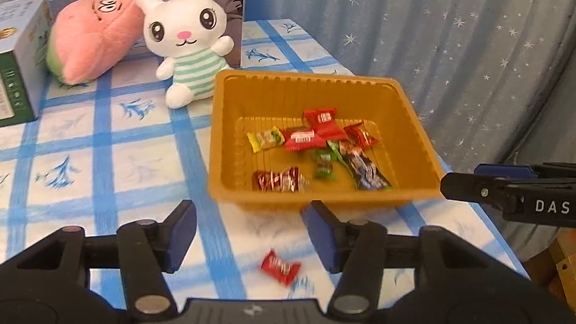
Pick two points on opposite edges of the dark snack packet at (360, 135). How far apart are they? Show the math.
Actual size ~ 4.1 cm
Edges: (351, 125), (370, 146)
Size in pixels = sqrt((370 - 351)**2 + (146 - 125)**2) = 28 px
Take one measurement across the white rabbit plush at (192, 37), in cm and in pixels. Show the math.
Actual size ~ 11.4 cm
Edges: (151, 51), (225, 27)
Size in pixels = sqrt((225 - 151)**2 + (51 - 27)**2) = 78 px
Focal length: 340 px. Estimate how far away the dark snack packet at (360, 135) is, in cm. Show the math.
Distance = focal length * actual size / size in pixels = 340 * 4.1 / 28 = 49.8 cm
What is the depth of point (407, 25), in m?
0.79
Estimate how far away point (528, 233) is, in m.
0.93
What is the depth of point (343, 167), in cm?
43.7
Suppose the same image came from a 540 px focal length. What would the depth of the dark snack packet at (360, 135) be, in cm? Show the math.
Distance = focal length * actual size / size in pixels = 540 * 4.1 / 28 = 79.1 cm
